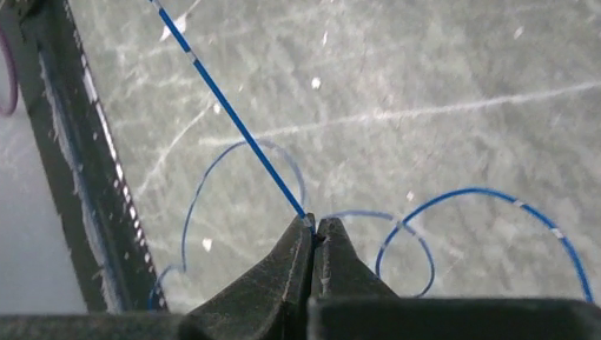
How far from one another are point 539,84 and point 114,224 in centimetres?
38.7

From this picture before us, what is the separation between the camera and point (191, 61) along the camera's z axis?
1.357 feet

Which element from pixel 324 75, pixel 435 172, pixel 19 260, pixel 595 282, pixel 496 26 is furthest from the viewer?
pixel 19 260

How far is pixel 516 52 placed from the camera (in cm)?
25.8

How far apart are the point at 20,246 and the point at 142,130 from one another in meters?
0.26

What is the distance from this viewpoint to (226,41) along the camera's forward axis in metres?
0.39

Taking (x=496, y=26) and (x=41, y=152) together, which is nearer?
(x=496, y=26)

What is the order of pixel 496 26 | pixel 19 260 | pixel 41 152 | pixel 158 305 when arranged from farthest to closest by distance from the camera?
pixel 19 260
pixel 41 152
pixel 158 305
pixel 496 26

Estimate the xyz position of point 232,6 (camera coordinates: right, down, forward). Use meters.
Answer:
(-0.049, -0.121, 0.382)

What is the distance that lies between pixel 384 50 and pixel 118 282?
0.33m

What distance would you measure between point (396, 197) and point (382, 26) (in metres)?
0.10

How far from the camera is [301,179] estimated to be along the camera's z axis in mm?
350

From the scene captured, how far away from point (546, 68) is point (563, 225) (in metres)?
0.08

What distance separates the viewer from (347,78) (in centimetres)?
32.3

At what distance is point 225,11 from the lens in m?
0.39

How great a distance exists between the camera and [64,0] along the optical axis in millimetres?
525

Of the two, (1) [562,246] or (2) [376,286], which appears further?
(1) [562,246]

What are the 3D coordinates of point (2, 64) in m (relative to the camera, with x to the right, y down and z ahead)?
(-0.340, -0.122, 0.609)

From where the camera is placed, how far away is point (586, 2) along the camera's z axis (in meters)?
0.24

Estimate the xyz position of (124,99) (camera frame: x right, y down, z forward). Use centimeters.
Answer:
(-15.7, -6.4, 47.2)

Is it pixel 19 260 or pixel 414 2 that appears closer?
pixel 414 2

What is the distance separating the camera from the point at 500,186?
0.27m

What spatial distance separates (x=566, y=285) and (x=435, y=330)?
25.5cm
